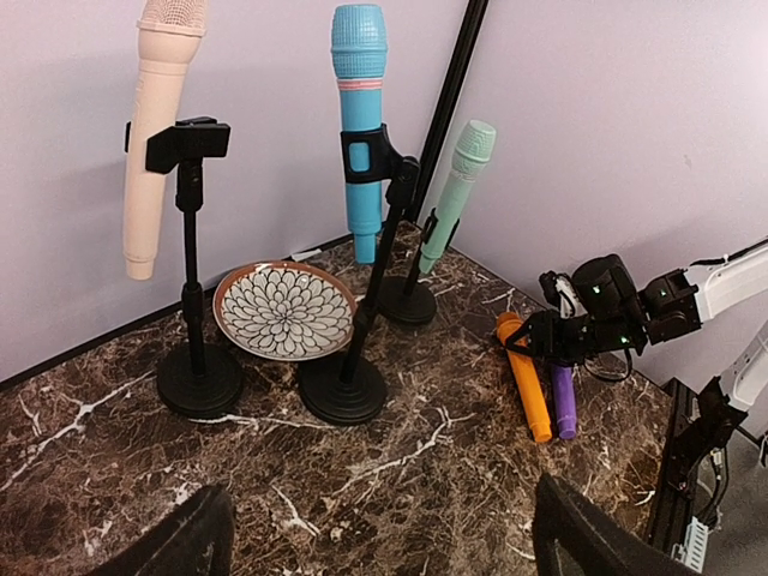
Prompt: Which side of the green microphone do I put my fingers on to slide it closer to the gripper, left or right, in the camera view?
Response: Right.

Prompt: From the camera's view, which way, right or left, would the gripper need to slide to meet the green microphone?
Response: Right.

